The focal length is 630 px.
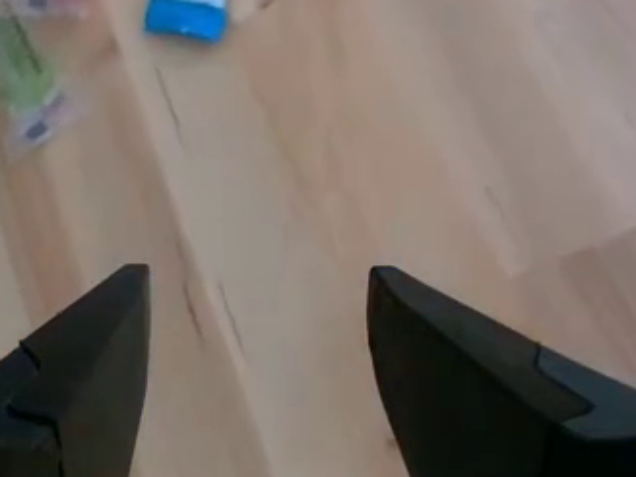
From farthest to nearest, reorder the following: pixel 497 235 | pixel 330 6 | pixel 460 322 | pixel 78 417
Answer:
pixel 330 6 → pixel 497 235 → pixel 460 322 → pixel 78 417

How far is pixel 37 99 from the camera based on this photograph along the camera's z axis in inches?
9.41

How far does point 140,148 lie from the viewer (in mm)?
230

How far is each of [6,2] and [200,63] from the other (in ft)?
0.30

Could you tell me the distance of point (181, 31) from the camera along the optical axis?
0.739 feet

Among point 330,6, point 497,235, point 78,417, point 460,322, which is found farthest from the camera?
point 330,6

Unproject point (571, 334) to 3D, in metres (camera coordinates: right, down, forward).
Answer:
(0.070, 0.027, 0.196)

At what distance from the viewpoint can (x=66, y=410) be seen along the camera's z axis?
5.9 cm

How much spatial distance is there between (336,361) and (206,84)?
108 mm

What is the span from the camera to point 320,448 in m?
0.20

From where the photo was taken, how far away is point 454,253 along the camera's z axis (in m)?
0.20

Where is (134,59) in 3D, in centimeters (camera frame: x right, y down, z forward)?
(-7.1, -7.0, 23.6)

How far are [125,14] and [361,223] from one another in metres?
0.13

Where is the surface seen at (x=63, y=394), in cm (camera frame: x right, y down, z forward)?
(-2.6, 1.6, 6.2)

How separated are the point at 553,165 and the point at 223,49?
11.8 centimetres

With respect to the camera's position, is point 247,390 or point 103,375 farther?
point 247,390

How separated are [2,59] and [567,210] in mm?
217

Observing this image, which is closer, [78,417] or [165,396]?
[78,417]

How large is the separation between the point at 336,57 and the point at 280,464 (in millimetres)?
136

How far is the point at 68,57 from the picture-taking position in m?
0.24

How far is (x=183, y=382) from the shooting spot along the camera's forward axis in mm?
215

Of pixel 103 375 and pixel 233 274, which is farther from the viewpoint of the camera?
pixel 233 274

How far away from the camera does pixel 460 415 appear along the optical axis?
0.08 m
